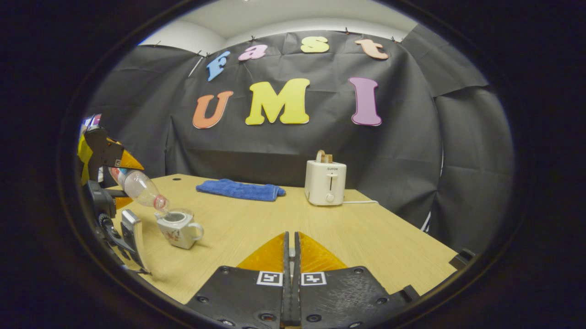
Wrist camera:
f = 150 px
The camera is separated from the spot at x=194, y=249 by seven inches.
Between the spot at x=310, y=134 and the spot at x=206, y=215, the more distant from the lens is the spot at x=310, y=134.
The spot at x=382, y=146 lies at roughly twenty-five inches from the camera.
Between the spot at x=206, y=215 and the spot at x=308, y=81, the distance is thirty-three inches.
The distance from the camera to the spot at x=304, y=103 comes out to twenty-seven inches.
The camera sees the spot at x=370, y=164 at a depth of twenty-six inches.
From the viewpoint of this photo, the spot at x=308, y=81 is twenty-seven inches away.
